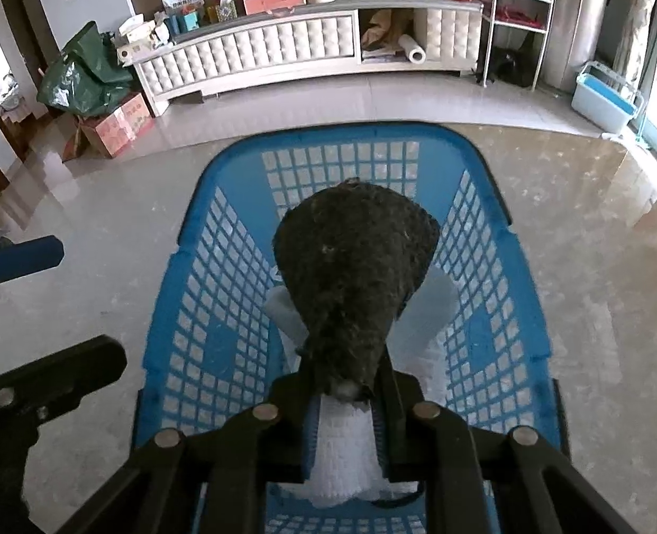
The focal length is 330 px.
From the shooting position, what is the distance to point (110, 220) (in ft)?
1.245

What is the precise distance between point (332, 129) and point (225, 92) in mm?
1546

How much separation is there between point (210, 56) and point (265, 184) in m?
1.417

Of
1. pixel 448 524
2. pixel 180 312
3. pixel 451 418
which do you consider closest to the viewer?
pixel 448 524

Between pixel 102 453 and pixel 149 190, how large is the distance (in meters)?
0.339

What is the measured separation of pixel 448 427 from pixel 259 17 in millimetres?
1492

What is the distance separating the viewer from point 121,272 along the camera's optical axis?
0.322 metres

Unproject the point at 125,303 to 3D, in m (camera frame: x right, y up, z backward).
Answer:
(-0.219, -0.039, -0.297)

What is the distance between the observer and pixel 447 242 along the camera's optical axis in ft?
0.727

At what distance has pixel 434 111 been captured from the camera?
112.5 centimetres

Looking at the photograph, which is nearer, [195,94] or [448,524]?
[448,524]

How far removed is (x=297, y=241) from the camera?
0.375 feet

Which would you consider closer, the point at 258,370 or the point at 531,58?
the point at 258,370

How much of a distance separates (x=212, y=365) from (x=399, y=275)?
11.3cm

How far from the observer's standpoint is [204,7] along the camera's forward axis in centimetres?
102.0

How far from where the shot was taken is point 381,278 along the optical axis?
0.091 meters

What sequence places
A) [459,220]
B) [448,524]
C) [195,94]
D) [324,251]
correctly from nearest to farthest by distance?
[448,524] < [324,251] < [459,220] < [195,94]

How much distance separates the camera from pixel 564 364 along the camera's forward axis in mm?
205

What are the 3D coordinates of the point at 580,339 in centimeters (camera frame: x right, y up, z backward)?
(21.7, -6.4, -21.3)

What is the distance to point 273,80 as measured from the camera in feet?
4.313

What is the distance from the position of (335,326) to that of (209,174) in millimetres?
141

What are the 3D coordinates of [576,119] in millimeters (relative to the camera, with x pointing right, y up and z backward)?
(1151, 698, -1062)

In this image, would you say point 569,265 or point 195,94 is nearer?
point 569,265
